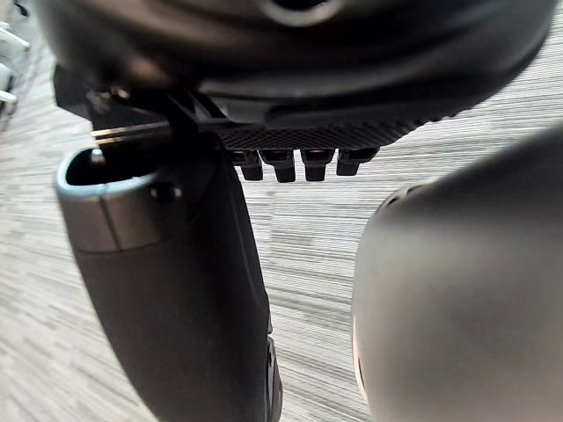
Distance from camera to the surface at 316,317 minus distance to the surface at 435,336: what is it, in inches? Roughly is fine. Answer in JSON. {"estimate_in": 21}
nearer the camera? the surface at 444,338 or the surface at 375,170
Answer in JSON. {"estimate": "surface at 444,338"}
Estimate the camera's range to the surface at 250,272. (Unit: inches) Roughly is fine. Answer in JSON. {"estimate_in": 3}
Between the surface at 357,212 and the surface at 62,311, what's closest to the camera? Answer in JSON. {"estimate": "surface at 357,212"}
